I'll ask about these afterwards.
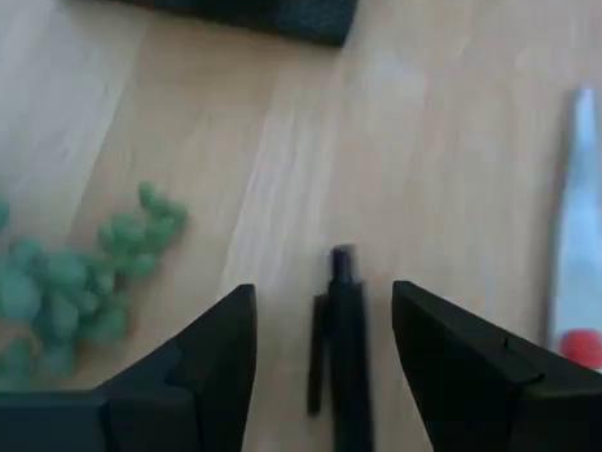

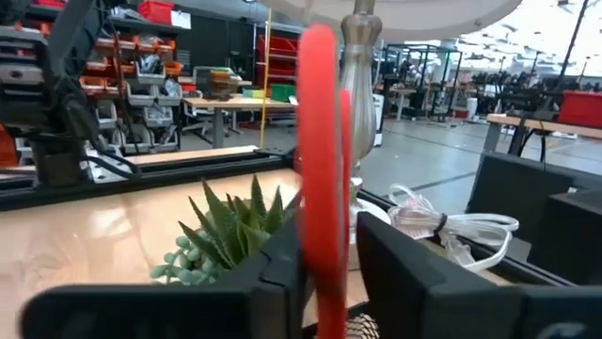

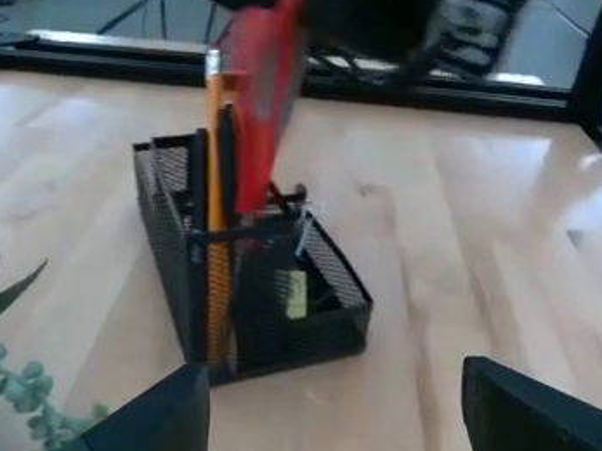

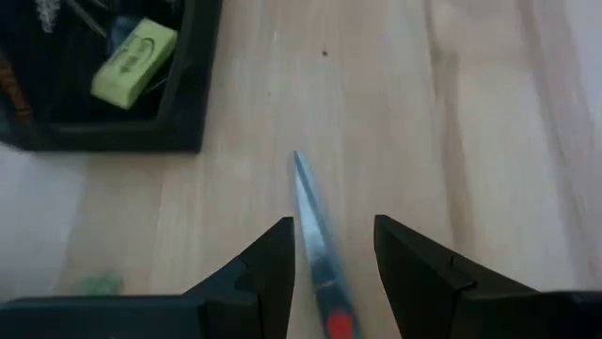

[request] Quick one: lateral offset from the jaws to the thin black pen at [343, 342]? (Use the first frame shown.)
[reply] 0.6 centimetres right.
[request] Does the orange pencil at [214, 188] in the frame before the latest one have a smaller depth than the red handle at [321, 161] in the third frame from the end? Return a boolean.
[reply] False
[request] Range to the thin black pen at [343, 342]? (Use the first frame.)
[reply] 10.7 centimetres.
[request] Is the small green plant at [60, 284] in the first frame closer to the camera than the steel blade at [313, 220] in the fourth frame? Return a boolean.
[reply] True
